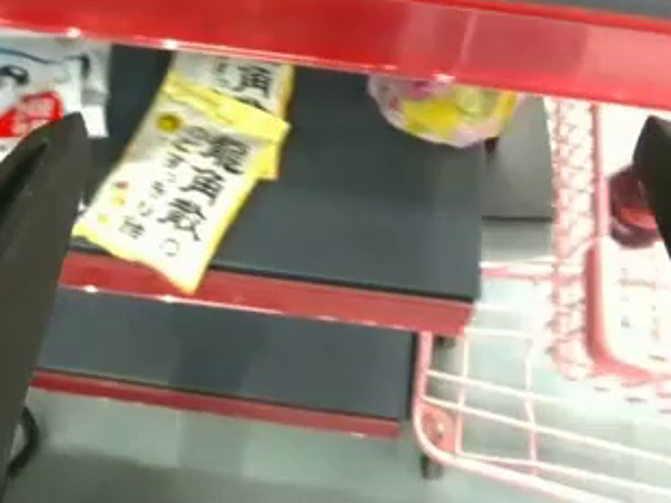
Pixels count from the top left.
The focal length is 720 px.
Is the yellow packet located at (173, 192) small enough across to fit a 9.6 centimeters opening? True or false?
False
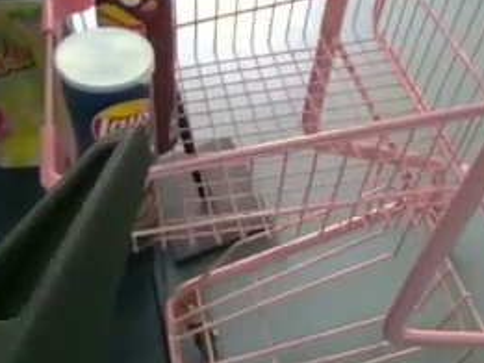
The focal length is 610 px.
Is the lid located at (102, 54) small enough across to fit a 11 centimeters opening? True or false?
True
